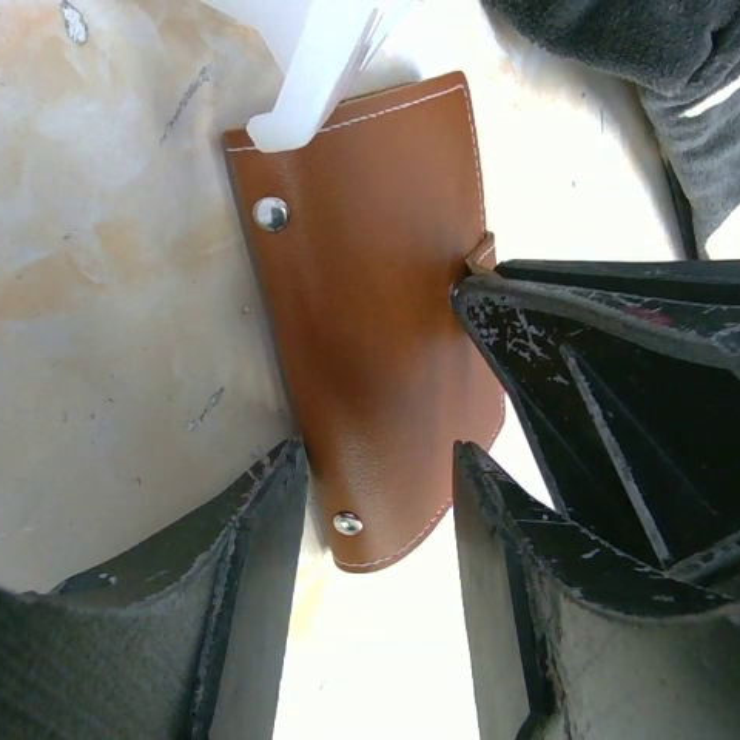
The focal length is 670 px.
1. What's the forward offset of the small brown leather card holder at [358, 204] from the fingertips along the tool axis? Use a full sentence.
Along where the gripper points, the separation between its tips and the small brown leather card holder at [358, 204] is 34mm.
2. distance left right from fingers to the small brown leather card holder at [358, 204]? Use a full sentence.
Taken left-right from the claw, the small brown leather card holder at [358, 204] is located 3mm left.
